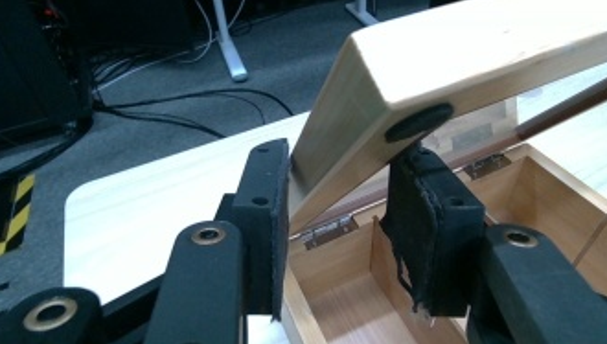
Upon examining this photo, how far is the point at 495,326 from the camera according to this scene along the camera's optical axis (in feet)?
0.239

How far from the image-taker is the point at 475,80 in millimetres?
63

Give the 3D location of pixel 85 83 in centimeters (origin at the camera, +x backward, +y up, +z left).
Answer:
(-173.3, 38.9, 95.6)

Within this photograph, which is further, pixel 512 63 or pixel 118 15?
pixel 118 15

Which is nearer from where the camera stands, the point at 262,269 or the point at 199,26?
the point at 262,269

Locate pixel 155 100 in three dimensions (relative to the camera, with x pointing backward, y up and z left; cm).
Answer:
(-177.7, 32.3, 66.3)

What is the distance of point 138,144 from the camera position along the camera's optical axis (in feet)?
5.037

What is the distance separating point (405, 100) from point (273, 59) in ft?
6.613

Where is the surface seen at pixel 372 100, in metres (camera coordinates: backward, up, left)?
(-0.065, 0.012, -0.011)

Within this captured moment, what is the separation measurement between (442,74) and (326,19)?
2426 mm

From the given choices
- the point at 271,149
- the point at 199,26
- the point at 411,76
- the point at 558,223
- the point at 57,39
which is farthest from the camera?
the point at 199,26

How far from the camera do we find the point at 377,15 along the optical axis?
2364 mm

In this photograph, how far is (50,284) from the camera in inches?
43.15

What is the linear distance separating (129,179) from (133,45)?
1840 millimetres

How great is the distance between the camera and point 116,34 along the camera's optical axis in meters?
1.972

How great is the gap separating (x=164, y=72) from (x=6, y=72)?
704 millimetres

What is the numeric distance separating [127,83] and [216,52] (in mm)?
471

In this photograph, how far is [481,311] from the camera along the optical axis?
0.075 m

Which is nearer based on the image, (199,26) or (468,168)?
(468,168)

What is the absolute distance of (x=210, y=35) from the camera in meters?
2.132

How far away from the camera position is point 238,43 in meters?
2.153

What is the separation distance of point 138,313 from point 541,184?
315mm

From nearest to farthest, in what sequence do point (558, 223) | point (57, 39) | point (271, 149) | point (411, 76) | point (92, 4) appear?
point (411, 76) → point (271, 149) → point (558, 223) → point (57, 39) → point (92, 4)
